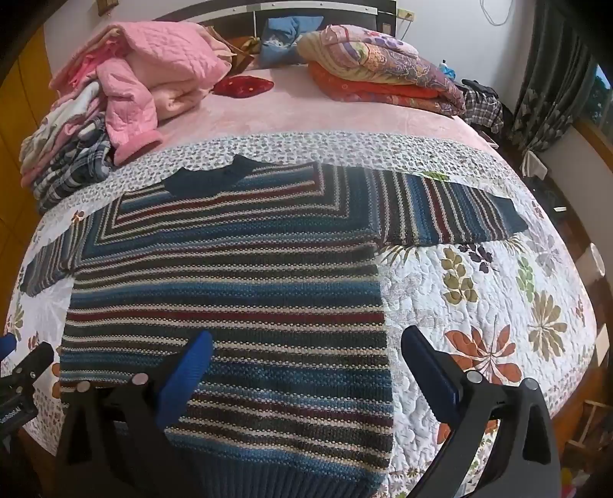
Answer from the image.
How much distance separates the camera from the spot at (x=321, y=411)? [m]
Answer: 0.197 metres
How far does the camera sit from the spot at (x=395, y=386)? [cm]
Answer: 21.3 centimetres
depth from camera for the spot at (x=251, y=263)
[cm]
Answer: 29.3 centimetres
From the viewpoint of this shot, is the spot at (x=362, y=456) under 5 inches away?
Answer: no
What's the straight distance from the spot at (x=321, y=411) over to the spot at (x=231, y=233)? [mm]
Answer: 253 millimetres
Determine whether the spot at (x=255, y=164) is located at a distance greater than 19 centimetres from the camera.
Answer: yes
